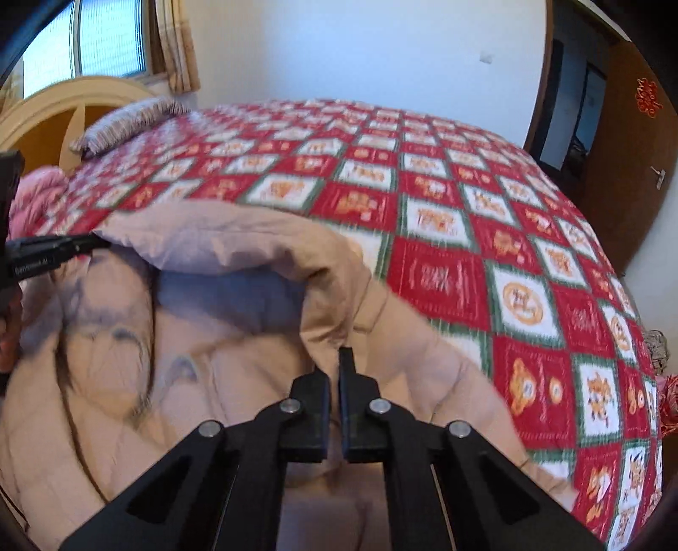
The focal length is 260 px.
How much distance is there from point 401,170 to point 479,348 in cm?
31.3

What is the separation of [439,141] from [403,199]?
37.5 centimetres

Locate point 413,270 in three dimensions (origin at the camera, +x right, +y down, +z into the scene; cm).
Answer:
(7.5, -1.8, 22.9)

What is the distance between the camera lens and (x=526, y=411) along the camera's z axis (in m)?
0.137

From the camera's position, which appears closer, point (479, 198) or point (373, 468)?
point (373, 468)

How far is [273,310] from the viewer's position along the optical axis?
0.157 metres

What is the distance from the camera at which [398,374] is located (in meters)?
0.145

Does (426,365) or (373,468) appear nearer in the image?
(373,468)

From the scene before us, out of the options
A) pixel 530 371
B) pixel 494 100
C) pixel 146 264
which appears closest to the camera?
pixel 530 371

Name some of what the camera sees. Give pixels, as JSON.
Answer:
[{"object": "yellow wooden headboard", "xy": [51, 114]}, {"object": "striped pillow", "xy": [126, 123]}]

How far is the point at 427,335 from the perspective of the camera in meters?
0.156

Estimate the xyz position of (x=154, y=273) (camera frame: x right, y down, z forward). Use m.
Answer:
(-0.152, -0.014, 0.187)

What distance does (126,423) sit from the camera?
111 mm

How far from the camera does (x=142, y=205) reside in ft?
1.101

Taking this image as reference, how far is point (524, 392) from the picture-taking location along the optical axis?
147 millimetres

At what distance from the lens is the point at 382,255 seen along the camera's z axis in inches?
9.52

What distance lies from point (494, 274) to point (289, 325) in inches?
8.16

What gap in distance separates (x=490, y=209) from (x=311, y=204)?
25.5 cm
